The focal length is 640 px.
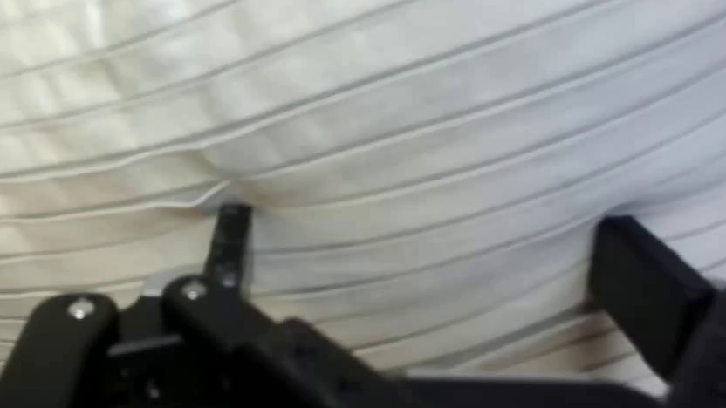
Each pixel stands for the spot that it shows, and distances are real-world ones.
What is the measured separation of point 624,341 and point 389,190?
7.5 cm

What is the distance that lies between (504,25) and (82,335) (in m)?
0.10

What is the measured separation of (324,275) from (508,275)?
1.78 inches

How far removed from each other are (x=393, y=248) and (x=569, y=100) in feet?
0.17

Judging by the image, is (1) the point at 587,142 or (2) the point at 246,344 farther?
(1) the point at 587,142

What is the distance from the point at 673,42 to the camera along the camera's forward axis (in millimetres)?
136

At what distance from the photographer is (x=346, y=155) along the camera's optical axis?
146 mm

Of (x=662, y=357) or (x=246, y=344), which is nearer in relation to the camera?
(x=246, y=344)

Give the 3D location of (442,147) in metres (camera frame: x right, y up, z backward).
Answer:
(0.017, 0.013, -0.145)

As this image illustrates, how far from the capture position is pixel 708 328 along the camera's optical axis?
10.8cm

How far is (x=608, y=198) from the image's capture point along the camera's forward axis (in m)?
0.15

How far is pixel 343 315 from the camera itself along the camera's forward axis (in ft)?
0.56

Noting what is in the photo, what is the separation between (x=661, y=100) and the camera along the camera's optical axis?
0.14 m

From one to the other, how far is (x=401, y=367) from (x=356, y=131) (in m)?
0.07

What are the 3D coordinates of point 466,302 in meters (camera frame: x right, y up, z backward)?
(0.025, -0.025, -0.166)

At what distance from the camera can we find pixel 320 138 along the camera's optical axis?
0.474ft

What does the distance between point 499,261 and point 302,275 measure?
4.9 centimetres

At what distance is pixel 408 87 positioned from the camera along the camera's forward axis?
13.8 cm

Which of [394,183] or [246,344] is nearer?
[246,344]

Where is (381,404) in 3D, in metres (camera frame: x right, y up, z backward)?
(0.002, -0.025, -0.081)

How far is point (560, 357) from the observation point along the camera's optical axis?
176mm
